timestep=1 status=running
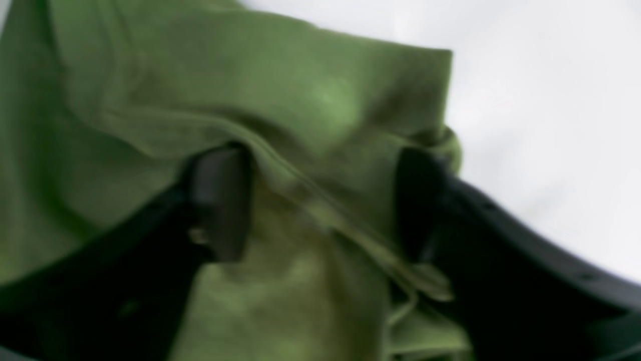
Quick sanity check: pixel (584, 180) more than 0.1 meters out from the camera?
yes
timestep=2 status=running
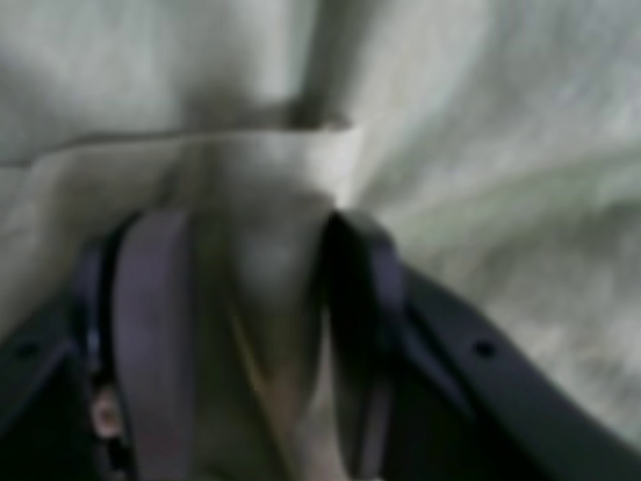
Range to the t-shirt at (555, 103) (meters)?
approx. 0.119 meters
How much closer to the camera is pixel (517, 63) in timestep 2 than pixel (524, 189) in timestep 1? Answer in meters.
0.052 meters
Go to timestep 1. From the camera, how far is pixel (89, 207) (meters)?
approx. 0.106 meters
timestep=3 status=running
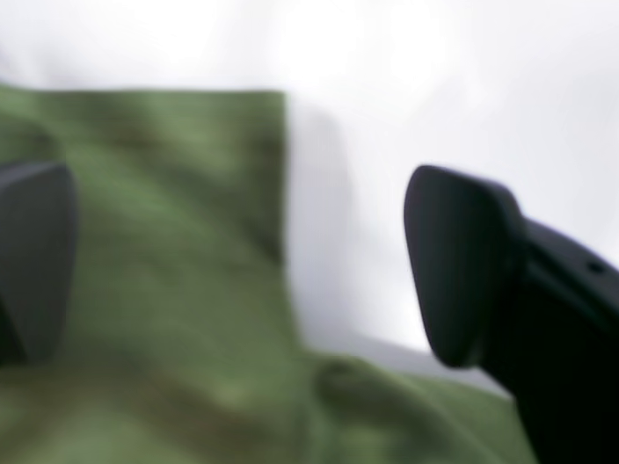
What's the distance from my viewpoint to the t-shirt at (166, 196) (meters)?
approx. 0.127 meters
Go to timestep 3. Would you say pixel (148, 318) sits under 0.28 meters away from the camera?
yes
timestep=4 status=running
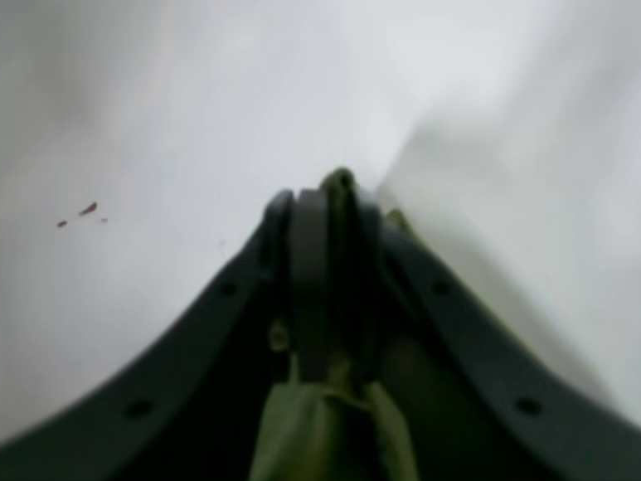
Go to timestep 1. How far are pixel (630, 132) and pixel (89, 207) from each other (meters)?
approx. 0.294 meters
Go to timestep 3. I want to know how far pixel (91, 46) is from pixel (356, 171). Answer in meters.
approx. 0.081 meters
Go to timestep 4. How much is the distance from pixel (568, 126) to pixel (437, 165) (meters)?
approx. 0.060 meters
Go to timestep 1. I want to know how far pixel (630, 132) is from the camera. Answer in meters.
approx. 0.169 meters
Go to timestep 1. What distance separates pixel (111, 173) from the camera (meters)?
approx. 0.107 meters
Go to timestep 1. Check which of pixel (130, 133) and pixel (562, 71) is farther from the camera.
pixel (562, 71)
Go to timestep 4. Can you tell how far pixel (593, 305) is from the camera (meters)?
approx. 0.179 meters
